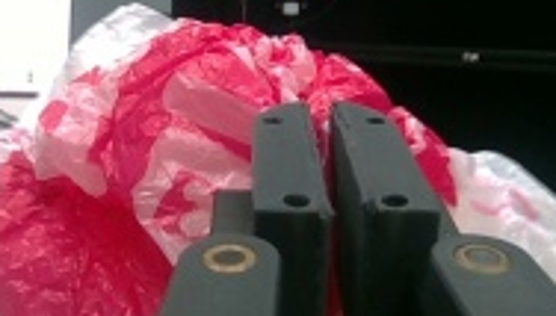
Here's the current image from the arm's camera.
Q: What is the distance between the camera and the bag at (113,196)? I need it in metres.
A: 0.139 metres.
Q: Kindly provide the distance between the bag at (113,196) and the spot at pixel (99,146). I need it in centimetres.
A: 1.5 centimetres or so.
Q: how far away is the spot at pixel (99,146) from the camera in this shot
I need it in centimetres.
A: About 14.7 centimetres.
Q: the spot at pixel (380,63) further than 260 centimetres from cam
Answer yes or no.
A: No.
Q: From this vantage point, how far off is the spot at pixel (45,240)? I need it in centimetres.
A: 14.3 centimetres.
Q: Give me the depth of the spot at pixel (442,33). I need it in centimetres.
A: Around 136.4 centimetres.
